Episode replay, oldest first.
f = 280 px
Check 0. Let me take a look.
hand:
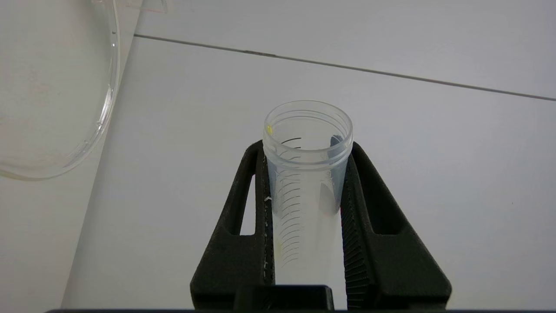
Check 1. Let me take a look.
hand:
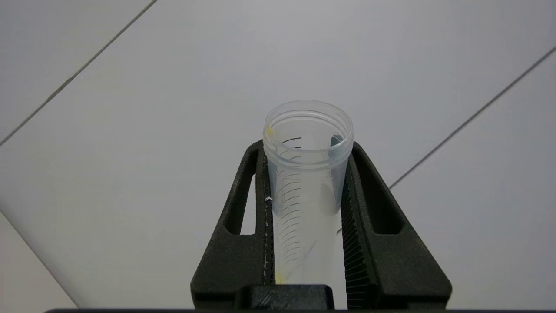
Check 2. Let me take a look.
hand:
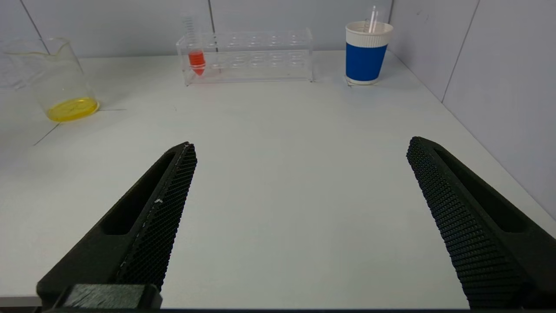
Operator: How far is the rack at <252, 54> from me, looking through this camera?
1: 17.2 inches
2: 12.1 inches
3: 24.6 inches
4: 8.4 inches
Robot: 3
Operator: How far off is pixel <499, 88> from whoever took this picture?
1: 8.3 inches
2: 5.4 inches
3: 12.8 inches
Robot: 3
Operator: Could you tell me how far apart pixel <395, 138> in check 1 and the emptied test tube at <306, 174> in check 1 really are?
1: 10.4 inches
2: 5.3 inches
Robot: 1
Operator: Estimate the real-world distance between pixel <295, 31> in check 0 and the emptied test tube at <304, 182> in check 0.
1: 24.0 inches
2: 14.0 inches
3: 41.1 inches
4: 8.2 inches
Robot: 2
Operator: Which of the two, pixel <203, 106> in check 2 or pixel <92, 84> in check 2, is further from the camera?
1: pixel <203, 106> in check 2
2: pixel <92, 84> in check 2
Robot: 2
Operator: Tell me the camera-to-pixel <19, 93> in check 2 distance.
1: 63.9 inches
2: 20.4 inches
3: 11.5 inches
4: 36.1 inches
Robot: 2
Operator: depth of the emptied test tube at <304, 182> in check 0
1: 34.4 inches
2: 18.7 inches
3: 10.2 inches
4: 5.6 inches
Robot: 4
